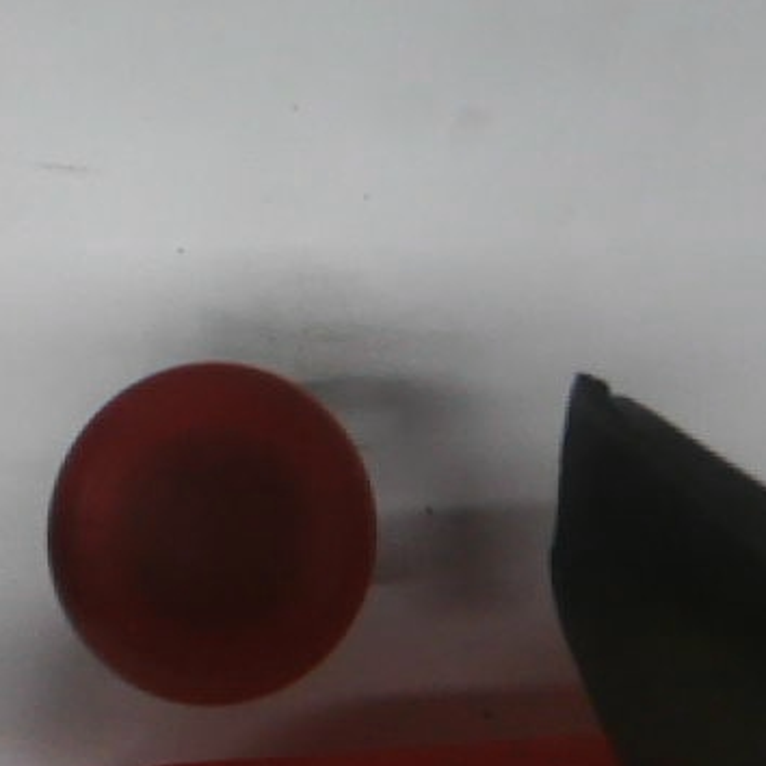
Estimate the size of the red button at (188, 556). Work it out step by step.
Real span ≈ 3.4 cm
Endpoints: (95, 651), (330, 415)
Apparent span = √((330 − 95)² + (651 − 415)²) = 333 px
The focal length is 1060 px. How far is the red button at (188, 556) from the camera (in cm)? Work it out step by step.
Depth = focal length × real span ÷ apparent span = 1060 × 3.4 ÷ 333 = 10.8 cm
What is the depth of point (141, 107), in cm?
19.2
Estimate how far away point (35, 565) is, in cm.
17.5
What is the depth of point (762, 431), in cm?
18.5
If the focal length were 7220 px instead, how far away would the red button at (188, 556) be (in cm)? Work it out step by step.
Depth = focal length × real span ÷ apparent span = 7220 × 3.4 ÷ 333 = 73.7 cm
